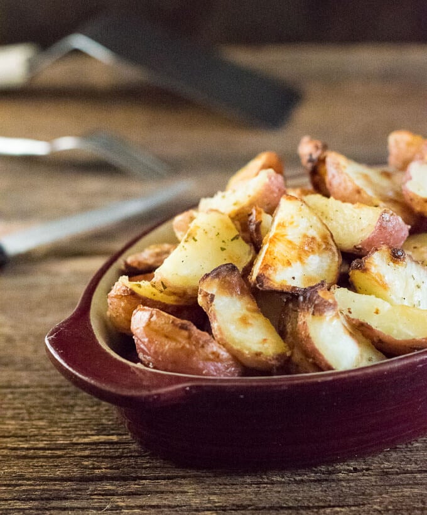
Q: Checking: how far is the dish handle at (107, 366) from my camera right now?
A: 16.7 in
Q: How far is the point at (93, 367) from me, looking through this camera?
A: 16.8 in
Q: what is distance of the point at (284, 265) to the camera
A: 17.6 in
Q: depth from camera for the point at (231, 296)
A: 17.1 in
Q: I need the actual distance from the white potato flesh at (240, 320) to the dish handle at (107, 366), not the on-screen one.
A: 2.3 in
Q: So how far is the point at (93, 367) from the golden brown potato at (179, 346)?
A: 1.5 in
